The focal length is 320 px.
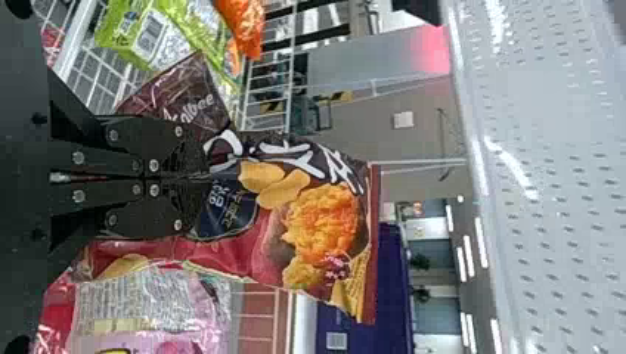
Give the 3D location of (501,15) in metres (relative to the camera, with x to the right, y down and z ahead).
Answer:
(0.255, -0.223, 0.441)

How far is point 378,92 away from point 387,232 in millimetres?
1538

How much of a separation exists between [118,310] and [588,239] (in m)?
0.423

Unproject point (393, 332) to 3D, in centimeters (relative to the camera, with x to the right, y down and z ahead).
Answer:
(25.1, 52.3, 106.0)

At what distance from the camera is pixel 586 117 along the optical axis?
0.359 m

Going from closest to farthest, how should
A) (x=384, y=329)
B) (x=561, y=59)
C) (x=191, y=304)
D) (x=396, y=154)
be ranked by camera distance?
(x=191, y=304) < (x=561, y=59) < (x=384, y=329) < (x=396, y=154)

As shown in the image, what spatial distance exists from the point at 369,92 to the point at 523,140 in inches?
87.54

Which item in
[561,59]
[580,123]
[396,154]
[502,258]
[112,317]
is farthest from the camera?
[396,154]

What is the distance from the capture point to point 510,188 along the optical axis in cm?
35.1

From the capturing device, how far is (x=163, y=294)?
271 millimetres

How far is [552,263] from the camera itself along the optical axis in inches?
12.42

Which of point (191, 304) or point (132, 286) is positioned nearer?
point (132, 286)

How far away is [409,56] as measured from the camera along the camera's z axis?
224.0 cm

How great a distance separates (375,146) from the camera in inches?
90.90

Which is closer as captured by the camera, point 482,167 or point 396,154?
point 482,167

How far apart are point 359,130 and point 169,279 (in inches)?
86.60

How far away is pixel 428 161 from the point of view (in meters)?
2.119

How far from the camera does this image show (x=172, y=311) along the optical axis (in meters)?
0.271

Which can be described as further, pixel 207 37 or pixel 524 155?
pixel 207 37

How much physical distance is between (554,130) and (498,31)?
0.162 metres

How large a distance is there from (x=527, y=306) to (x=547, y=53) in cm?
30.8

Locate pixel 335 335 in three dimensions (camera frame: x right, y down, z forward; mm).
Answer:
(64, 570, 1136)

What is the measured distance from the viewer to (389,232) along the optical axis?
1207mm
